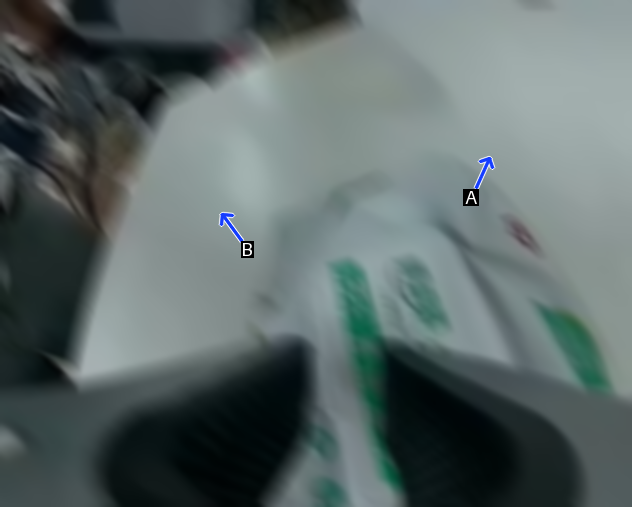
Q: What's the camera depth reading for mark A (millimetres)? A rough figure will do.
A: ~199 mm
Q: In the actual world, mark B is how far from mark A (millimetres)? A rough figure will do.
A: ~203 mm
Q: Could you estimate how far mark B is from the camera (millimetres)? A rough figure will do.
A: ~267 mm
